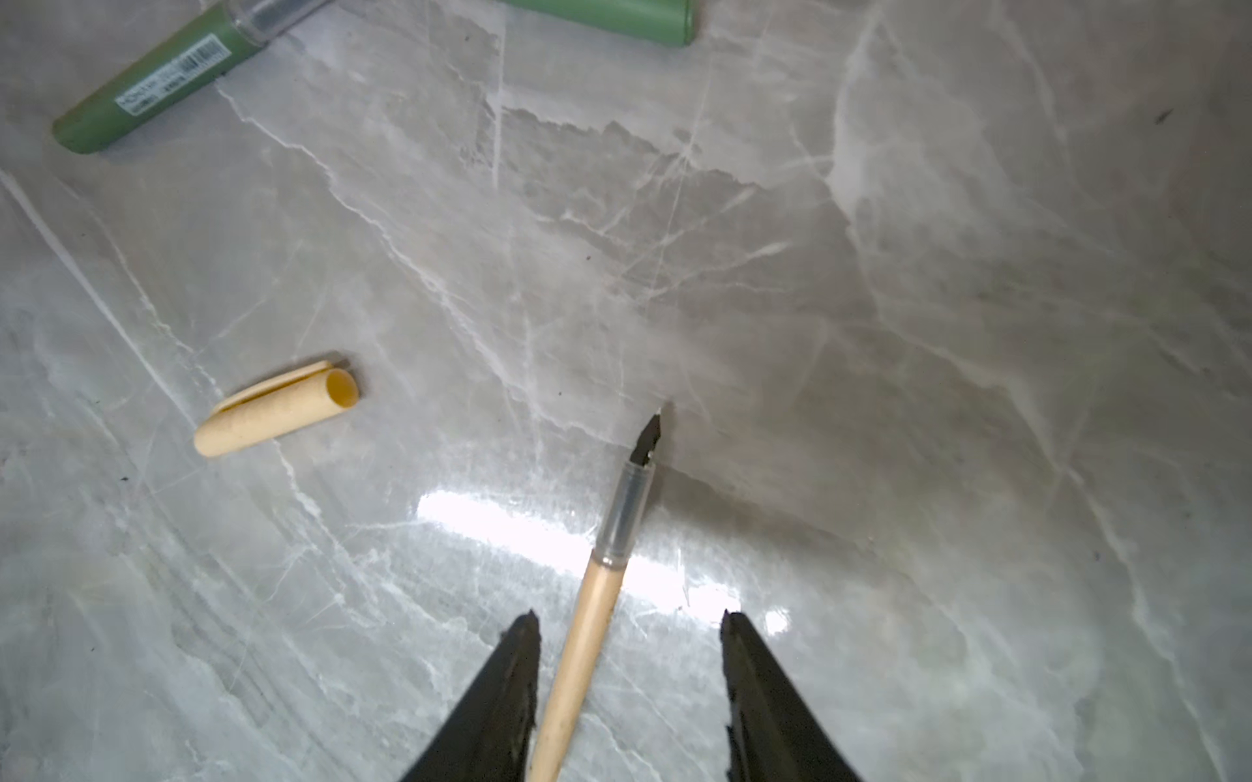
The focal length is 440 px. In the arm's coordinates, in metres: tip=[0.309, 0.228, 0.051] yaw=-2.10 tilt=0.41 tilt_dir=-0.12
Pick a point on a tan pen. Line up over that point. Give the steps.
Tan pen: pixel (619, 528)
Spot straight below the gripper: (649, 551)
Offset right in the picture ≈ -0.008 m
Offset up in the picture ≈ 0.008 m
Picture right, in the arm's axes = (cos(yaw), sin(yaw)) = (cos(-2.10), sin(-2.10)) = (-0.505, -0.863)
Picture up, in the arm's axes = (-sin(yaw), cos(yaw)) = (0.863, -0.505)
Move = offset right · picture right + offset up · picture up = -0.008 · (-0.505, -0.863) + 0.008 · (0.863, -0.505) = (0.011, 0.003) m
Target = tip + move = (0.309, 0.228) + (0.011, 0.003) = (0.320, 0.231) m
Length of the move = √(0.011² + 0.003²) = 0.011 m
Lined up to begin with (within 0.02 m)? 0.011 < 0.02, so yes
